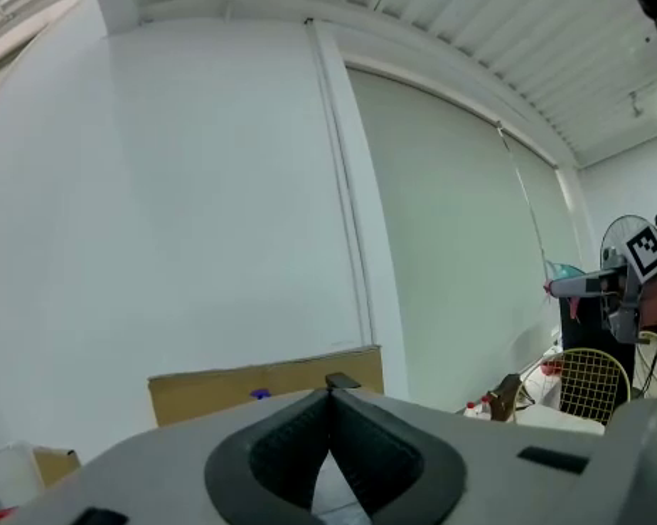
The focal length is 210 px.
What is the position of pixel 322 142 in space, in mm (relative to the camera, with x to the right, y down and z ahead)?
(-21, -423, 715)

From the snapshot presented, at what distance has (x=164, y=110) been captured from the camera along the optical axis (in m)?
0.561

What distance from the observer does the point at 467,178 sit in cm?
121.6

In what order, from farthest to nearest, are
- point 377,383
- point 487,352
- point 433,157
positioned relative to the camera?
1. point 433,157
2. point 487,352
3. point 377,383

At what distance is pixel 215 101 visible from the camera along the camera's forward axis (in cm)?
62.5

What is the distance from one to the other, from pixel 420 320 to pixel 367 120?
1.053m

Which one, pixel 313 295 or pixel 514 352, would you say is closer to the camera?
pixel 313 295

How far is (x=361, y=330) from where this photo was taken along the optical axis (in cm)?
60.4

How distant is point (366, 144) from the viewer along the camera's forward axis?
0.741 m

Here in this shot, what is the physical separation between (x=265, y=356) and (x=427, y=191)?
1074 mm

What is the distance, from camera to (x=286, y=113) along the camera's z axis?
0.700 metres

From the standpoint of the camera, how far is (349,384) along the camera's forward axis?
39.3cm

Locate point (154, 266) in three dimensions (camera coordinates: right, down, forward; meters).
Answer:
(-0.455, 0.003, 0.471)

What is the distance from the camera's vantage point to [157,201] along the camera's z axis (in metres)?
0.506

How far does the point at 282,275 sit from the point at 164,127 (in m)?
0.642

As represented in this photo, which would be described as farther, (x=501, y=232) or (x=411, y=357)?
(x=501, y=232)

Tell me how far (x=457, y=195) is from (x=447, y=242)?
34.0cm

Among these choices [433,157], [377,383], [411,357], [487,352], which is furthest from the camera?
[433,157]

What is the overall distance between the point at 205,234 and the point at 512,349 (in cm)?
174.3

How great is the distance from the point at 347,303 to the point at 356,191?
0.356 meters

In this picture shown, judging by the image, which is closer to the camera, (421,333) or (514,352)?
(421,333)

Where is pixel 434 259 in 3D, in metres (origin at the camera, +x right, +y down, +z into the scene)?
(0.510, -0.020, 0.979)

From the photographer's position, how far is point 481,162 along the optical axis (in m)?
1.334
